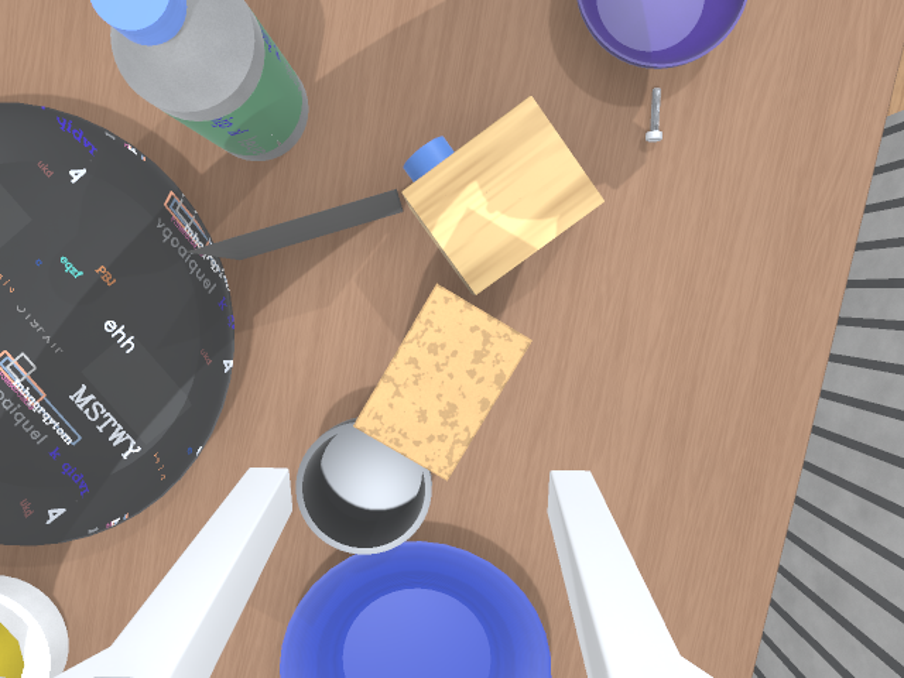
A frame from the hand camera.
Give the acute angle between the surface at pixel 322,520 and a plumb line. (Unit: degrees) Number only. 5
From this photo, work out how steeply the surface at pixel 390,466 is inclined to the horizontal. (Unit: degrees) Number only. 0
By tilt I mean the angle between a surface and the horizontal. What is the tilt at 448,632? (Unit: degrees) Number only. 0
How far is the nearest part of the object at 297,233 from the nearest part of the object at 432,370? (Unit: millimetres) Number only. 51
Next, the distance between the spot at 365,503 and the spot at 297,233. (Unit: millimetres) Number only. 169
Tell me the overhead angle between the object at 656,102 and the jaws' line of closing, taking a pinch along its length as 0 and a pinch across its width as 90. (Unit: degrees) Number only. 89
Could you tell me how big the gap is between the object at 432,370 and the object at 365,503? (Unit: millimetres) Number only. 20
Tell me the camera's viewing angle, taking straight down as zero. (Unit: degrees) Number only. 5
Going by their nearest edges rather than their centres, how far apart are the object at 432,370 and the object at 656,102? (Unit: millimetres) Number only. 139
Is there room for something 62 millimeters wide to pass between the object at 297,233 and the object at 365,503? Yes
